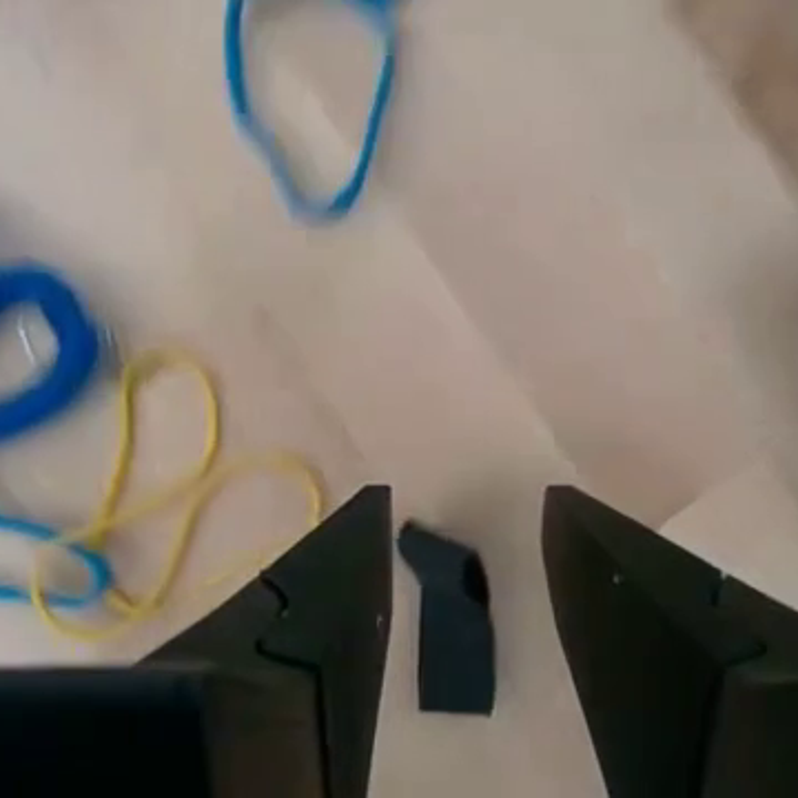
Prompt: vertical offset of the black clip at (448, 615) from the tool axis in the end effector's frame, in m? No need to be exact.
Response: 0.07 metres down

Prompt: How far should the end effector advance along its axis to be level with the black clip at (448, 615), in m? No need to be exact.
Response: 0.06 metres

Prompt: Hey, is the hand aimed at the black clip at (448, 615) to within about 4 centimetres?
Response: no

